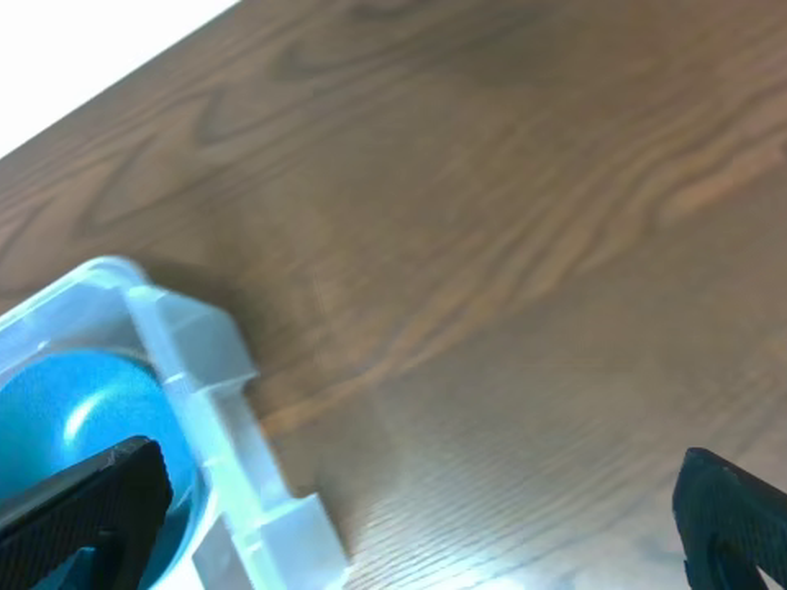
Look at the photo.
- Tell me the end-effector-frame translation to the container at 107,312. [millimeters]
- 205 millimeters to the left; 87 millimeters down; 242 millimeters forward
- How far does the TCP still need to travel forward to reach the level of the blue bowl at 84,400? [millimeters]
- 251 millimeters
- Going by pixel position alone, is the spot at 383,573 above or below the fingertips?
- Below
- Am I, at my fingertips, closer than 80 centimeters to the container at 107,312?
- Yes
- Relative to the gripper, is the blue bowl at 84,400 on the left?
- Yes
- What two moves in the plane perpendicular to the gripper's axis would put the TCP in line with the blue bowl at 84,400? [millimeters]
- 247 millimeters to the left; 165 millimeters down
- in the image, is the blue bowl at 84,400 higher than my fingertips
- Yes
